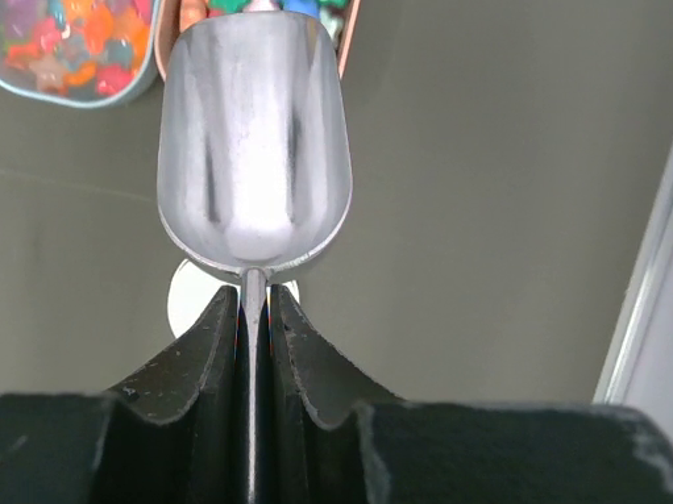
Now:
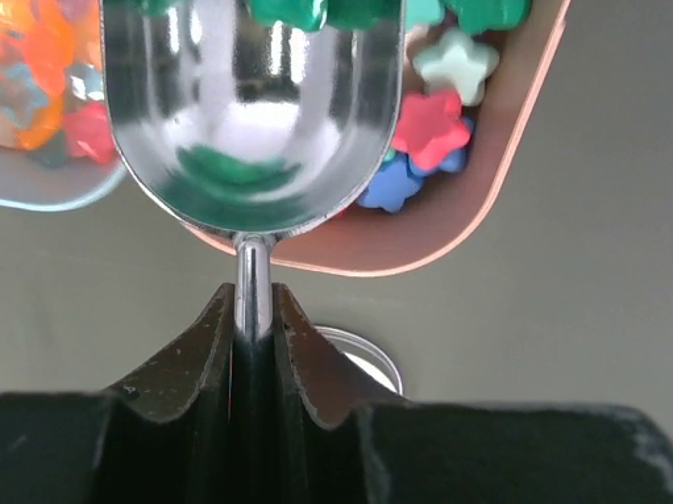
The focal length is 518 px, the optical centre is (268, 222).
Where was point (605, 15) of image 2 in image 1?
[391, 39]
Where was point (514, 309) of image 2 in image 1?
[370, 228]
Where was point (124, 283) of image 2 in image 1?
[108, 206]
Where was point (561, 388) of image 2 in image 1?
[410, 298]
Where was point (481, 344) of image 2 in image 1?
[352, 258]
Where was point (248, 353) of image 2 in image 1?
on the gripper
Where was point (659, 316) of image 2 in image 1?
[458, 233]
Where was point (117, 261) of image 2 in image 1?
[107, 188]
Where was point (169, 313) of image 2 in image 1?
[137, 233]
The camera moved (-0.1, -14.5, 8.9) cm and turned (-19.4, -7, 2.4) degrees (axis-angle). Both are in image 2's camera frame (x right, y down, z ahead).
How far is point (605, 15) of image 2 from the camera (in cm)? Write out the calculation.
Match in image 1: (391, 39)
Lens distortion: small
Without the rotation = (391, 39) rotated by (19.4, 7, -2.4) degrees = (482, -218)
Shift in y = -218 - 15 = -233 px
Pixels from centre = -218 - 222 = -440 px
Depth = (focal length * move down - pixels from centre * move ahead) / shift = (518 * (-14.5) - (-440) * 8.9) / (-233) = (-7511 - (-3916)) / (-233) = -3595 / (-233) = 15.4 cm
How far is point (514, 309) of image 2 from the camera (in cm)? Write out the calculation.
Match in image 1: (370, 228)
Lens distortion: small
Without the rotation = (370, 228) rotated by (19.4, 7, -2.4) degrees = (443, 37)
Shift in y = 37 - 309 = -272 px
Pixels from centre = 37 - 222 = -185 px
Depth = (focal length * move down - pixels from centre * move ahead) / shift = (518 * (-14.5) - (-185) * 8.9) / (-272) = (-7511 - (-1646.5)) / (-272) = -5864.5 / (-272) = 21.6 cm
